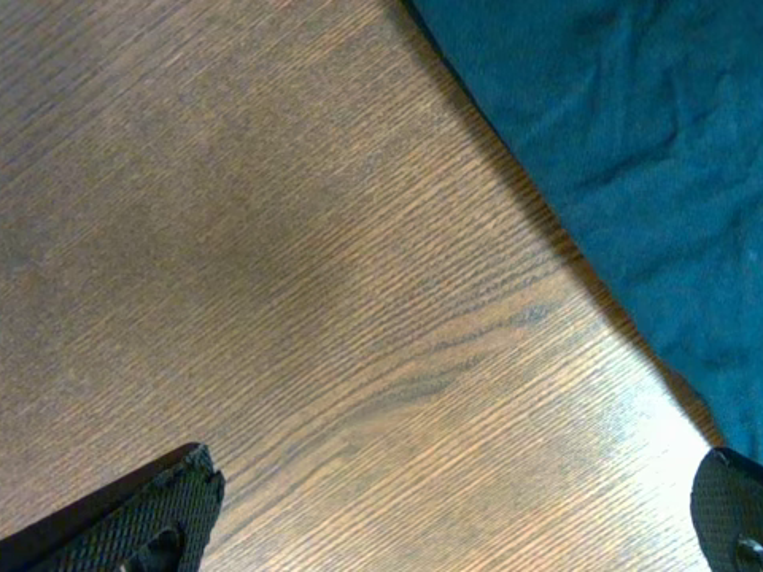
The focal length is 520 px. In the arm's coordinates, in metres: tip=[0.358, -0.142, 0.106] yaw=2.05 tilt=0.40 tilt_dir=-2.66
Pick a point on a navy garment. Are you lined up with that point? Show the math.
Navy garment: at (733, 132)
Where the gripper would land: (457, 360)
Gap right in the picture: about 0.099 m
Gap up in the picture: about 0.087 m
Picture right, in the arm's axes = (cos(yaw), sin(yaw)) = (cos(2.05), sin(2.05)) = (-0.461, 0.887)
Picture up, in the arm's axes = (-sin(yaw), cos(yaw)) = (-0.887, -0.461)
Move = gap right * picture right + gap up * picture up = 0.099 * (-0.461, 0.887) + 0.087 * (-0.887, -0.461) = (-0.123, 0.048) m
Goal = tip + move = (0.358, -0.142) + (-0.123, 0.048) = (0.235, -0.094) m
Length of the move = sqrt((-0.123)^2 + 0.048^2) = 0.132 m
Lined up (within 0.02 m)? 0.132 >= 0.02, so no
